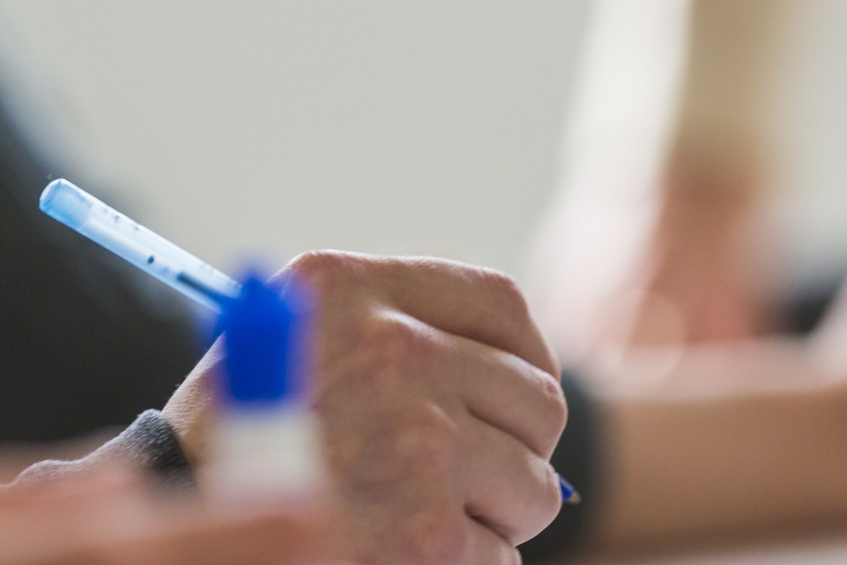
[INFO] the blue pen cap at x=262, y=343 distance to camera: 48 cm
[INFO] the blue ballpoint pen at x=154, y=254 observed depth: 54 cm
